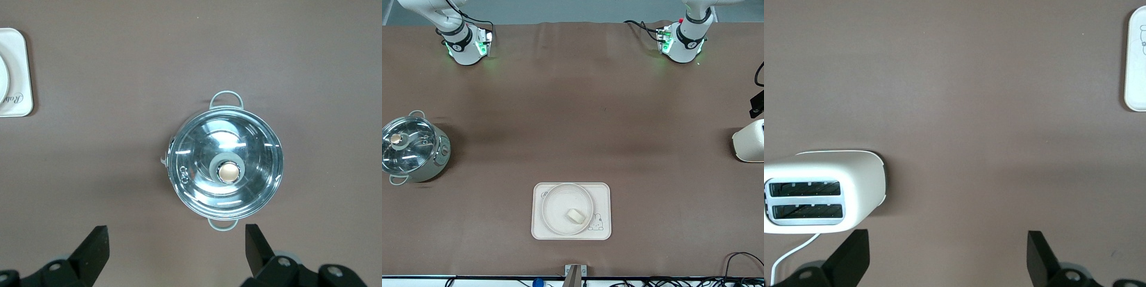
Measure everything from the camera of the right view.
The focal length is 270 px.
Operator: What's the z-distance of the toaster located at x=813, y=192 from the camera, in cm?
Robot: Roughly 52.7cm from the viewpoint.
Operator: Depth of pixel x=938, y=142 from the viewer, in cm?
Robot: Roughly 62.0cm from the viewpoint.
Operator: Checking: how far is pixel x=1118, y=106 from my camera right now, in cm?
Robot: Roughly 58.4cm.
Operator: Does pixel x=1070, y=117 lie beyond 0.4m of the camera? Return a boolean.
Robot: True
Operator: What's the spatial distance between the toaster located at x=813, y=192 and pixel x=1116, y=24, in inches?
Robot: They're about 28.1in apart.
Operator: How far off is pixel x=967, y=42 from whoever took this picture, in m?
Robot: 0.589m, roughly.
